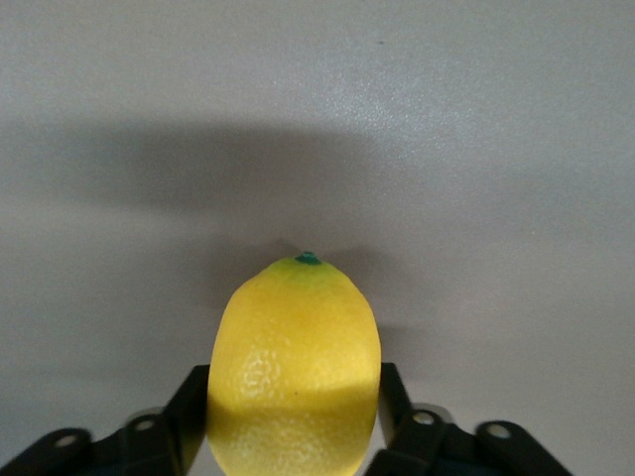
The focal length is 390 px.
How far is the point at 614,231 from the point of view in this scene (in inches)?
6.06

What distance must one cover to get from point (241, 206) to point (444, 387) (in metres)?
0.119

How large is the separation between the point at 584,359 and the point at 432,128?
0.125 metres

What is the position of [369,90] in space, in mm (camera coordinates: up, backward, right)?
(54, -138, 18)

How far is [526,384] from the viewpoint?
6.79 inches

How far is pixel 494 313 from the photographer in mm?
163

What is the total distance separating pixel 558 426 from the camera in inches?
7.06

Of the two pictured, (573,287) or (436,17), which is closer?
(436,17)

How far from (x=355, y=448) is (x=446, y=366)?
6.4 centimetres

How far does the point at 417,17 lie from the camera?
13.2 centimetres

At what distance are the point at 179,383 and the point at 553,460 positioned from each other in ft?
0.465

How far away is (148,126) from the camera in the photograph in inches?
5.46

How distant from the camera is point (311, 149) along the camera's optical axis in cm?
14.3

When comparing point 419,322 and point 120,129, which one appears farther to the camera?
point 419,322

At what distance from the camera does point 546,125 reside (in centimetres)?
14.2

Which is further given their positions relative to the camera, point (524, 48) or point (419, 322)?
point (419, 322)

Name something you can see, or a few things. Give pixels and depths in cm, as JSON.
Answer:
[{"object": "lemon", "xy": [295, 366], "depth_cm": 11.9}]

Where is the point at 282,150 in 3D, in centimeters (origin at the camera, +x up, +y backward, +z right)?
(3.3, -14.2, -1.4)
